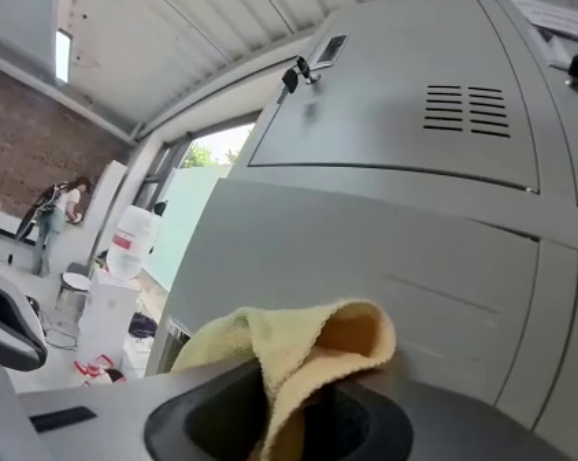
Input: How far apart, point to point, are the surface at (140, 245) and the surface at (440, 248) (mm)? A rough figure will do. Leave out the unit.
Output: 1514
Input: Which of these is closer to the viewer: the surface at (225, 234) or the surface at (140, 245)?
Output: surface at (225, 234)
Input: Depth reading at the surface at (206, 235) (mm)? A rough figure will do. Leave out the unit.
Output: 190
Input: Distance between the surface at (206, 235) and the surface at (102, 338) please
Use mm. A rough figure will do. Leave out the unit.
Output: 1579
